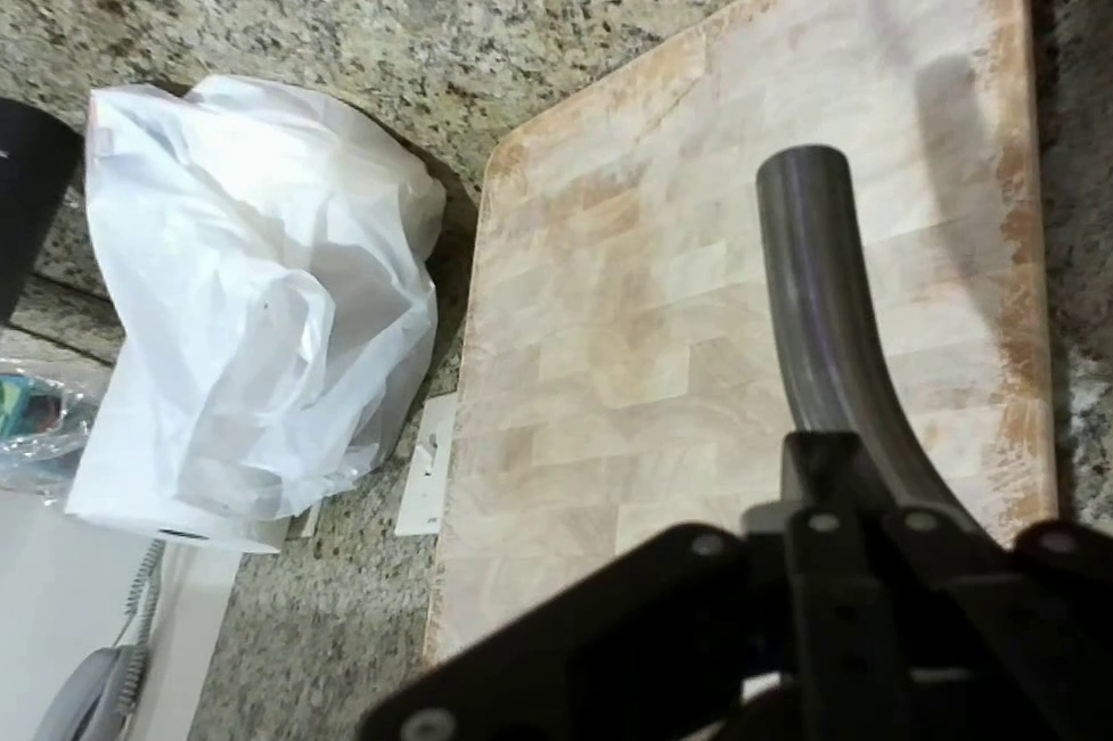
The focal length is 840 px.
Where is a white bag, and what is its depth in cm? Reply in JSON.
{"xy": [267, 206], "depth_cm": 55.9}
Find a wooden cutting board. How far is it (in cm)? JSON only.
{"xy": [621, 413], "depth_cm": 43.1}
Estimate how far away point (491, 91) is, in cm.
54.5
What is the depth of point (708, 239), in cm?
41.6
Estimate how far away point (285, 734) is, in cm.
66.3
